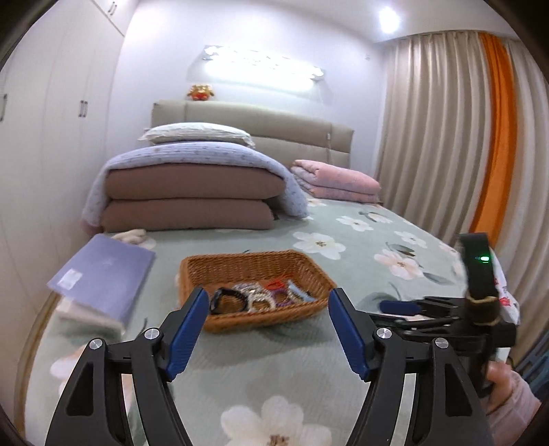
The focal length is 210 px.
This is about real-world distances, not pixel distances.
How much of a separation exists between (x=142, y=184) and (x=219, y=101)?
1.424 m

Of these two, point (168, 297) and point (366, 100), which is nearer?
point (168, 297)

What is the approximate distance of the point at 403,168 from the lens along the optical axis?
1.740 metres

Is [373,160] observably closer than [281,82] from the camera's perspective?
No

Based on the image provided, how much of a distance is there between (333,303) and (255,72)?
6.818 ft

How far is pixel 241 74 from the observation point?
1.493 m

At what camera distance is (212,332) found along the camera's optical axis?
326 mm

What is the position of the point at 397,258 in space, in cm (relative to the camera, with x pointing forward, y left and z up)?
(69.3, -48.1, -9.2)

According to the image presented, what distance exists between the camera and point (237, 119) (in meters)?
1.521

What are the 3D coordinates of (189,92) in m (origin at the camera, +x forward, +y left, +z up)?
(1.406, 0.682, 1.210)

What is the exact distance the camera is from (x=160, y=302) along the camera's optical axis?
367 mm

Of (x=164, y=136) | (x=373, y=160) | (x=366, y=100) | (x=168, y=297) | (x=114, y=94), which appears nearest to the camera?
(x=168, y=297)

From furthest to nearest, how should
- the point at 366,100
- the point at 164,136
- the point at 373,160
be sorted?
1. the point at 373,160
2. the point at 366,100
3. the point at 164,136

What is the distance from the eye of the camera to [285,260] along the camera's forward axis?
0.504 meters

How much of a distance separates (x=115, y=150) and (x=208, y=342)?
1968 millimetres

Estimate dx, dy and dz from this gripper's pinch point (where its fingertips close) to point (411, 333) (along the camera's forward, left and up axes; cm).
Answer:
(0.9, -12.3, -5.1)

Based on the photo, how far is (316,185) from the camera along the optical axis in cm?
138.2

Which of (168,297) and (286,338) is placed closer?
(286,338)

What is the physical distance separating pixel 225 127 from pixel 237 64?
887 mm

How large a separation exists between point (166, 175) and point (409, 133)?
2.198 m

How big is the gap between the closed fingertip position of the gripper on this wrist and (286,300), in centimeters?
29.3

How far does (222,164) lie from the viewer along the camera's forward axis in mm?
663

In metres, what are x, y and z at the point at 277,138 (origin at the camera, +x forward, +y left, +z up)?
(1.695, -0.059, 0.825)

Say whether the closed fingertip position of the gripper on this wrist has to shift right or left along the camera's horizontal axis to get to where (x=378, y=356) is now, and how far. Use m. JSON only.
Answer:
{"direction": "right", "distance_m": 0.042}

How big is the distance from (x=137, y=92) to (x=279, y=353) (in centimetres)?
211.1

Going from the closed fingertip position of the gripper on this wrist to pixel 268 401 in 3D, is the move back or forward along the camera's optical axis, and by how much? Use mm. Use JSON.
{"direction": "forward", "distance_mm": 97}

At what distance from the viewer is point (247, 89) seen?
5.186 ft
